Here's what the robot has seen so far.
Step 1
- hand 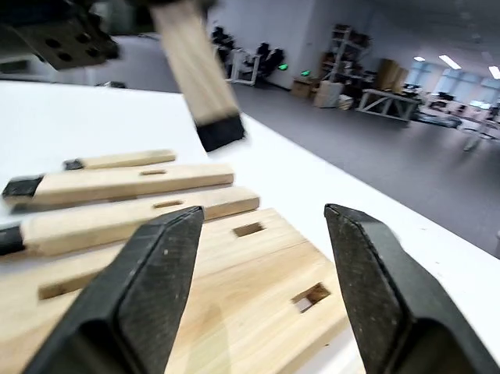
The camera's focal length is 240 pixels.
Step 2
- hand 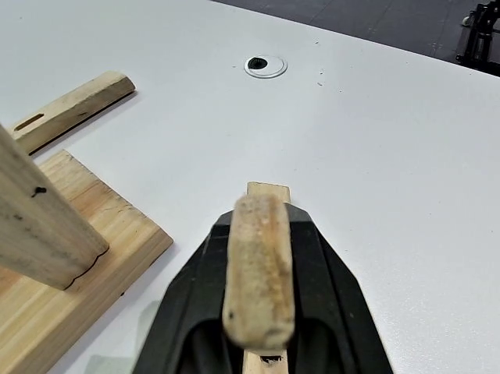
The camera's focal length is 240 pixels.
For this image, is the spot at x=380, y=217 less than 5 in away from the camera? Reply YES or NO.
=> NO
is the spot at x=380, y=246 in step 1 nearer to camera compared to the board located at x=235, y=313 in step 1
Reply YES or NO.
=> YES
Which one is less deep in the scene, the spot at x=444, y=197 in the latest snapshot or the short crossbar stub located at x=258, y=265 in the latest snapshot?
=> the short crossbar stub located at x=258, y=265 in the latest snapshot
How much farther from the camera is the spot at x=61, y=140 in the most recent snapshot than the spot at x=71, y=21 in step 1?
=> 5.2 in
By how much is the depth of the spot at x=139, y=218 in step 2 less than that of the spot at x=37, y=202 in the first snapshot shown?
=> 3.0 in
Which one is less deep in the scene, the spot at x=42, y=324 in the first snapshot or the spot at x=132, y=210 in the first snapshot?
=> the spot at x=42, y=324 in the first snapshot
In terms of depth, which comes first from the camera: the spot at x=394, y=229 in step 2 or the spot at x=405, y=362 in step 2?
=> the spot at x=405, y=362 in step 2
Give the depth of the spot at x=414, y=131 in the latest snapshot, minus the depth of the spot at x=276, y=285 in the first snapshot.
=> 1.4 in
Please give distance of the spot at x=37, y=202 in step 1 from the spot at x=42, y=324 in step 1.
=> about 6.4 in
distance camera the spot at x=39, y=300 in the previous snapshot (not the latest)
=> about 5.8 in
